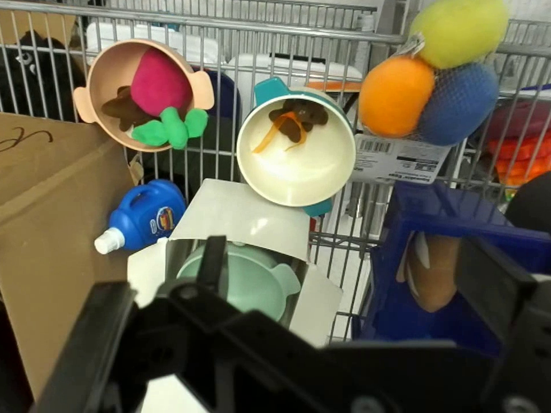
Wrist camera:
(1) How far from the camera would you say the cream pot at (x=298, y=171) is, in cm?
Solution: About 49.1cm.
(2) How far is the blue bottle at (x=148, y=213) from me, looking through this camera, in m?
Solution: About 0.481m.
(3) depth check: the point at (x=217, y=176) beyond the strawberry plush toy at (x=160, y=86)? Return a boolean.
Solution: True
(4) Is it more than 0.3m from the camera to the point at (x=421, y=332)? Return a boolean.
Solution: True
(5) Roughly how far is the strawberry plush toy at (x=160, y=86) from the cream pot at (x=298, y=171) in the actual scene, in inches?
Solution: About 7.0in.
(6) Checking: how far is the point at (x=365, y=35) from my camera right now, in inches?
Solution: About 17.0in.
